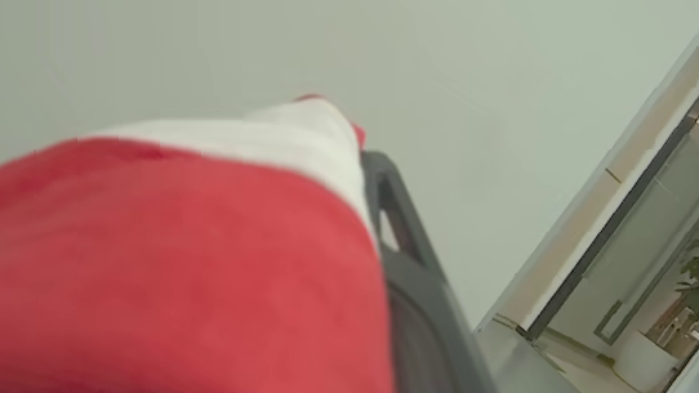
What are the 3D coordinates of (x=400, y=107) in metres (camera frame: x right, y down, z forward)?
(0.066, -0.115, 0.819)

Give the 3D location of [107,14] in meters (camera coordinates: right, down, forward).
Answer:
(-0.230, -0.172, 0.579)

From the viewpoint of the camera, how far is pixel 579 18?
2.983 feet

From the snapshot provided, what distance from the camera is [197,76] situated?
65.5 cm

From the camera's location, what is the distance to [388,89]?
795mm

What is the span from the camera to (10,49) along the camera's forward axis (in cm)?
55.1

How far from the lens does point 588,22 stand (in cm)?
92.3

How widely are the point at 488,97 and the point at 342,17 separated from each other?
0.28m

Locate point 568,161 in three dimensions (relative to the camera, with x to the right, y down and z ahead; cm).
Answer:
(35.8, -5.8, 105.7)

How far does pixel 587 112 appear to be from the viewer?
1.02 m

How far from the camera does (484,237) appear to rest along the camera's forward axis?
1.04 m

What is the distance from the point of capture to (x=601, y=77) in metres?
1.00

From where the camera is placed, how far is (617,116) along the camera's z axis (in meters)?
1.07
